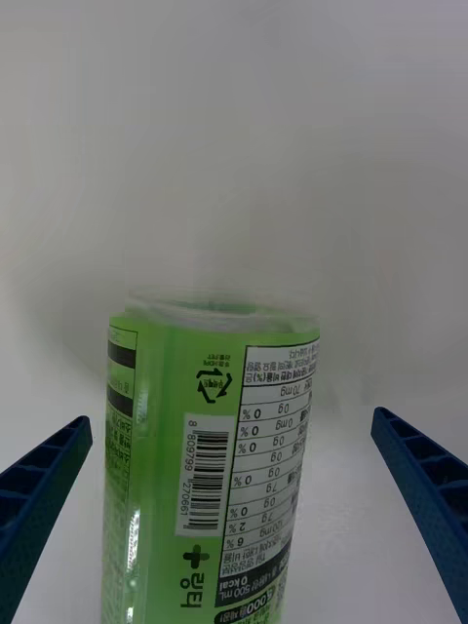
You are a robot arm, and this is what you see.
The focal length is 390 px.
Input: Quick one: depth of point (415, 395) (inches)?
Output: 5.7
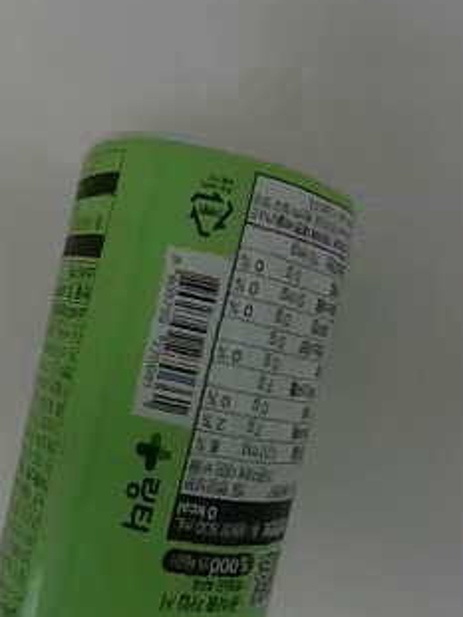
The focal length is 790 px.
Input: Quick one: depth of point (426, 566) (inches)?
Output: 7.9
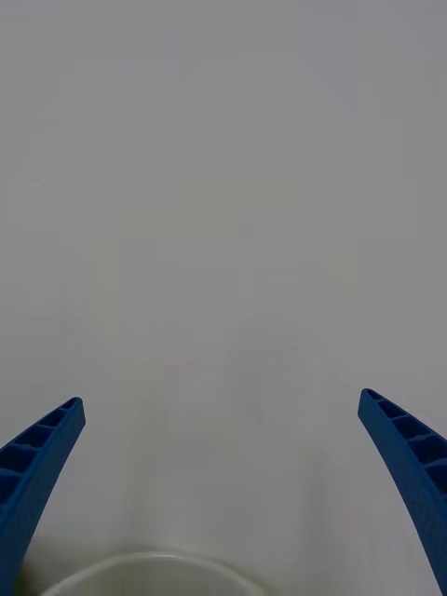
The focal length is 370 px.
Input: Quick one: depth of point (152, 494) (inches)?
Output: 10.0
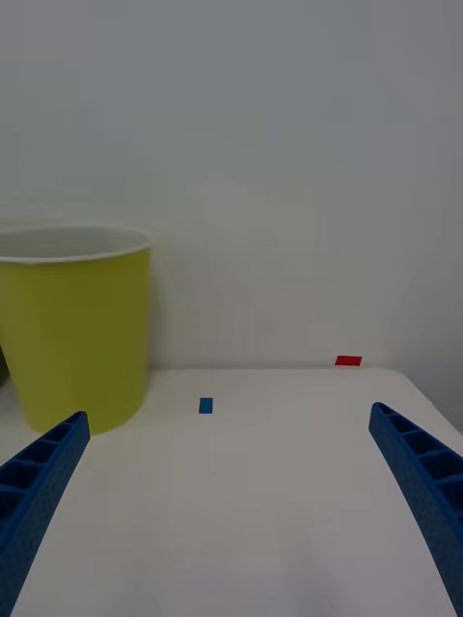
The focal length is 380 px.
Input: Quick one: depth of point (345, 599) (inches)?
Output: 11.6
